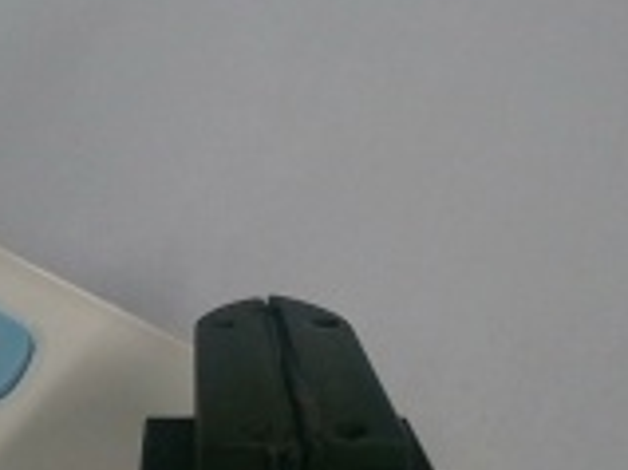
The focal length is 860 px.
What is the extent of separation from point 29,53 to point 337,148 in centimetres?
6.6

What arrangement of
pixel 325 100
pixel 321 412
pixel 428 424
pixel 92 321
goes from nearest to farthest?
pixel 321 412 < pixel 92 321 < pixel 428 424 < pixel 325 100

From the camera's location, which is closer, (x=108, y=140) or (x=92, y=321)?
(x=92, y=321)

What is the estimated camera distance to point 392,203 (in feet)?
0.582

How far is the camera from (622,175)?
0.196 metres

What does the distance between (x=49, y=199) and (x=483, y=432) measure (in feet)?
0.299

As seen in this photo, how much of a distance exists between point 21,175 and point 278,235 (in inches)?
1.99

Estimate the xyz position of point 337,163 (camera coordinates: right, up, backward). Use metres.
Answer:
(0.004, 0.014, -0.178)

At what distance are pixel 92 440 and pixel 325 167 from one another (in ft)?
0.277

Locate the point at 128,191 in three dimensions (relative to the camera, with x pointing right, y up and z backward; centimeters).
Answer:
(-3.6, 0.8, -16.3)

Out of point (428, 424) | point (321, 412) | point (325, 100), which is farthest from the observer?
point (325, 100)

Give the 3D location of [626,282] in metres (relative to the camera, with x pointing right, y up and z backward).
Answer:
(0.062, -0.010, -0.183)

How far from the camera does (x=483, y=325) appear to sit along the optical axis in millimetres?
170

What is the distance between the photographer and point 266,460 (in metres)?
0.077

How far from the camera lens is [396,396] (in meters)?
0.158

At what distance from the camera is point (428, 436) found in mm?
156

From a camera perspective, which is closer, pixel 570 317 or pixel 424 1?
pixel 570 317

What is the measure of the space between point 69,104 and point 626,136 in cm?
12.0

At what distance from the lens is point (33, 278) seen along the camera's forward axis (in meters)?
0.118

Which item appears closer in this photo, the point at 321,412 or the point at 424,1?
the point at 321,412

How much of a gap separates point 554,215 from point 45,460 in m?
0.120

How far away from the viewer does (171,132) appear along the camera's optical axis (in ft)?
0.565

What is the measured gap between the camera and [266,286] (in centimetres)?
16.2
